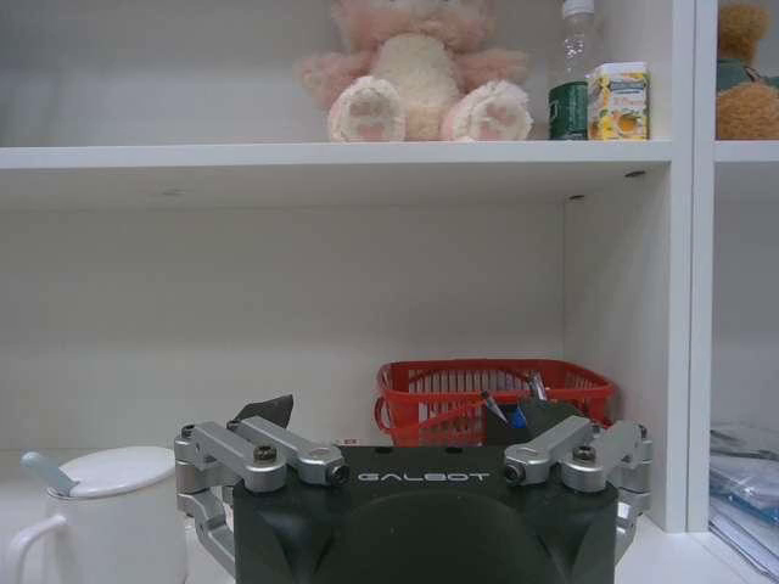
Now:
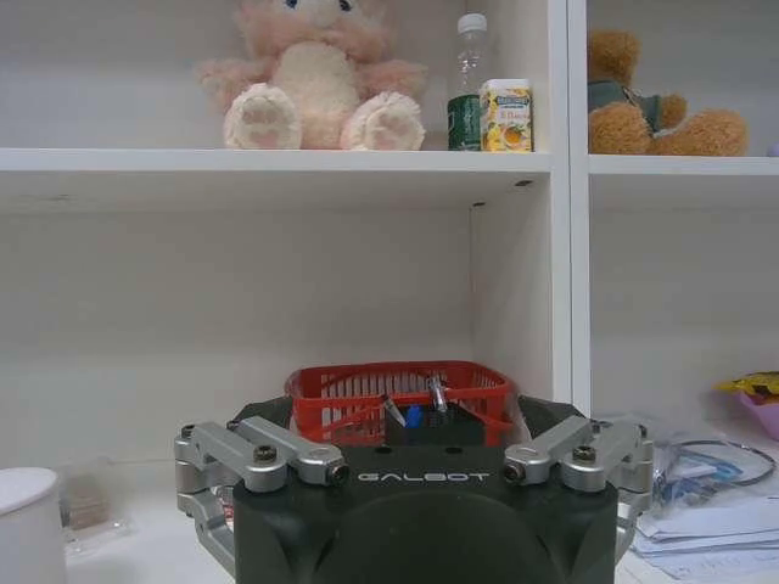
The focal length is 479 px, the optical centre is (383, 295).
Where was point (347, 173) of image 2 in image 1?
[453, 165]
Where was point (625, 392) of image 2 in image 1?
[733, 400]
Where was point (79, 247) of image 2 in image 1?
[182, 240]
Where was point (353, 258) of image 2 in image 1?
[442, 253]
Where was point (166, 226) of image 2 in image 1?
[261, 220]
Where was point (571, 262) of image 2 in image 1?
[692, 257]
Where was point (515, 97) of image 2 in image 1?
[631, 82]
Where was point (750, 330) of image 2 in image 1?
out of view
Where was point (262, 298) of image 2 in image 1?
[351, 292]
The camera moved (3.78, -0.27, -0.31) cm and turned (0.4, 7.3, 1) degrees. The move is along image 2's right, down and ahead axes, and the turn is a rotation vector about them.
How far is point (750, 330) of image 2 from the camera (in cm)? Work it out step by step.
In image 1: out of view, so can't triangulate
Estimated depth ≈ 74.2 cm
